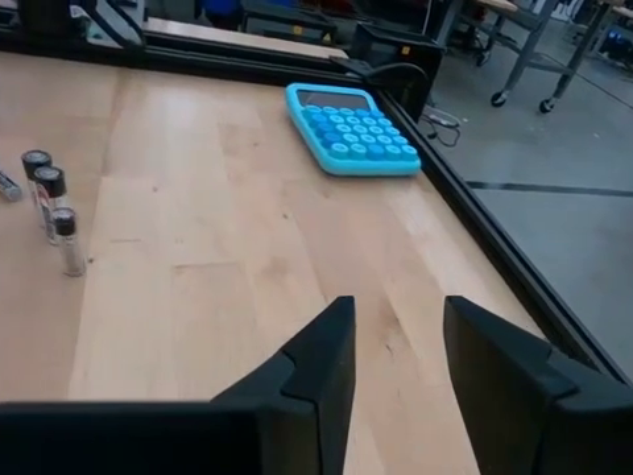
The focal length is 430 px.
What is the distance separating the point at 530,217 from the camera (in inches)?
82.49

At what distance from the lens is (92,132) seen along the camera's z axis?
1.244 ft

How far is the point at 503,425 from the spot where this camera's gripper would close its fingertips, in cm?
4.2

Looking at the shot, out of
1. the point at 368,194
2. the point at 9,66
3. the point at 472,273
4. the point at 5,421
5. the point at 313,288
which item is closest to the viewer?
the point at 5,421

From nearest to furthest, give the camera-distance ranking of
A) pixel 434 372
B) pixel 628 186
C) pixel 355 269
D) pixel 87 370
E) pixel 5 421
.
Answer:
pixel 5 421 < pixel 87 370 < pixel 434 372 < pixel 355 269 < pixel 628 186

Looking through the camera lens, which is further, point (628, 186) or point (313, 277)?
point (628, 186)

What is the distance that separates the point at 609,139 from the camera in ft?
11.023

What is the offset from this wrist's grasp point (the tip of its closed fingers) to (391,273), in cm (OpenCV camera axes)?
(3.5, 0.8, 21.2)

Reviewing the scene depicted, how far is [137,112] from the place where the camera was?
41.9 centimetres

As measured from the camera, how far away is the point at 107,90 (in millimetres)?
440

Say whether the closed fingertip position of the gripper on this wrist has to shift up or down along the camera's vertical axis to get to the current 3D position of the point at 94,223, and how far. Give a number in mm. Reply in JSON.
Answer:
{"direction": "up", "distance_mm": 28}

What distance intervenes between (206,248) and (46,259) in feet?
0.298

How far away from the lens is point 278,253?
1.022ft

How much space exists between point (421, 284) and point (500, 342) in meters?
0.247

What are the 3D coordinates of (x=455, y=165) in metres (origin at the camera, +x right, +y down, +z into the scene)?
(0.791, -0.407, 2.362)

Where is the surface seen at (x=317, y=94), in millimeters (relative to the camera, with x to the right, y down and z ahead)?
(2, -160, 481)

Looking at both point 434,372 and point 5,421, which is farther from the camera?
point 434,372

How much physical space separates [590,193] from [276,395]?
296.1 centimetres

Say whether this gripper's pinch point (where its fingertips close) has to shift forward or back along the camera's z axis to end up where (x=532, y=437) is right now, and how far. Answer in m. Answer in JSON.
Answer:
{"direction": "back", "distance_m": 0.048}

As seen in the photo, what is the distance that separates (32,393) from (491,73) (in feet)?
14.841

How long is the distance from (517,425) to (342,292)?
0.761 feet

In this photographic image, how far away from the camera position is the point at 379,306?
291mm

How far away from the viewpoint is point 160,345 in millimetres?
239

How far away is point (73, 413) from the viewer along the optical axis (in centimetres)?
3.7

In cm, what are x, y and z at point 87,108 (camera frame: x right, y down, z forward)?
(-20.5, -11.6, 40.7)

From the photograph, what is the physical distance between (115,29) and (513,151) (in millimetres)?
2723

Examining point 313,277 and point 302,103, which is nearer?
point 313,277
